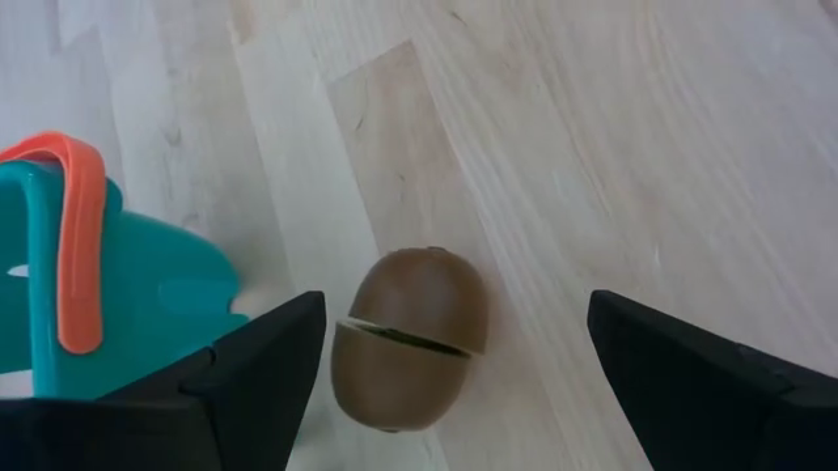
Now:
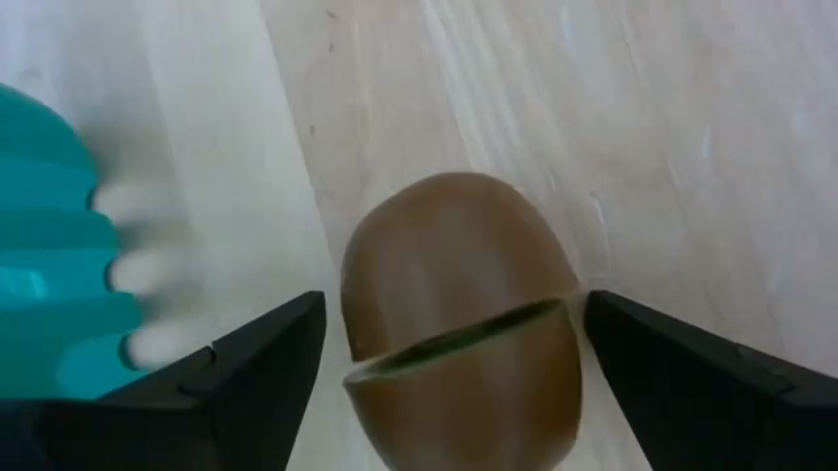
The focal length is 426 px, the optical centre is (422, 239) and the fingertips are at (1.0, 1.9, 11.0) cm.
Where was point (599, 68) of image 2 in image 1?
[582, 211]
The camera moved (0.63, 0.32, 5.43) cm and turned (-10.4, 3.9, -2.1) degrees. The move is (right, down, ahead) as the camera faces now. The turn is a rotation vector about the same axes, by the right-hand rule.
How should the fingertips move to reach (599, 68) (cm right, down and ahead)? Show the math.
Same point in image 1: (582, 211)
Lens distortion: small
Corrected for the turn = (582, 211) rotated by (10.4, -3.9, 2.1) degrees = (556, 139)
Shift in y = 139 - 68 = 71 px
Pixels from centre = 139 - 239 = -100 px
Depth = (focal length * move down - pixels from centre * move ahead) / shift = (426 * 0.32 - (-100) * 5.43) / 71 = (136.32 - (-543)) / 71 = 679.32 / 71 = 9.6 cm
Right of the camera = (x - centre x) * depth / focal length = (599 - 422) * 9.6 / 426 = 4.0 cm
Down from the camera = (y - centre y) * depth / focal length = (68 - 239) * 9.6 / 426 = -3.9 cm
From the fingertips = (right, down, depth) - fingertips = (4.0, -3.9, 9.6) - (1.0, 1.9, 11.0) = (3.0, -5.8, -1.4) cm
If I closed now, would that point be between the fingertips? no
